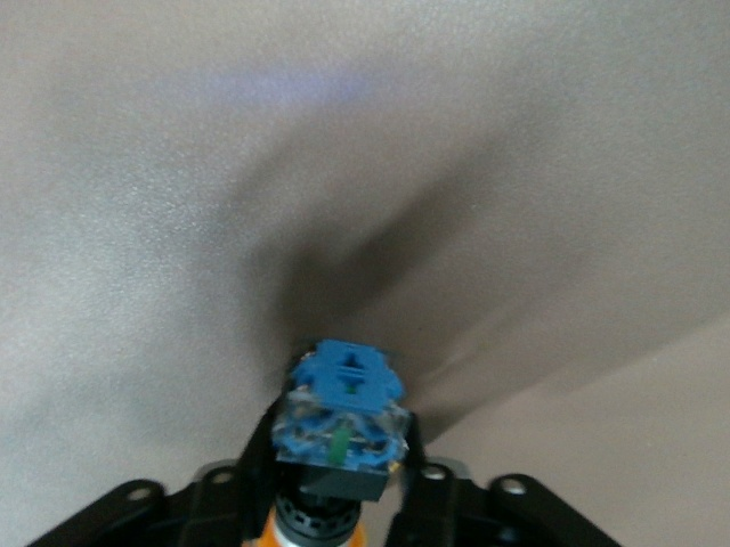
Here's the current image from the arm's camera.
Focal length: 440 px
**depth check: the point at (x=112, y=476) beyond the point at (x=202, y=227)? Write 1 for yes and 0 for no.**
1

**which one closer to camera, the point at (x=275, y=186) or the point at (x=151, y=396)?**
The point at (x=275, y=186)

**If I drew a straight line from the point at (x=154, y=119) to the point at (x=112, y=476), how long would it be (centimeters)? A rough figure will do.**
15 cm

**Check the photo: how much farther is the point at (x=569, y=441) than the point at (x=154, y=119) (centimeters)? A rough figure will do.**
5 cm

**Estimate, in the real 3D scene, the distance from the point at (x=683, y=419) to the point at (x=151, y=396). Give it in centimeters. A rough figure will do.**
19 cm

**What's the z-distance of the point at (x=683, y=419) from the camera (centimeters)? A rough figure will do.**
16 cm

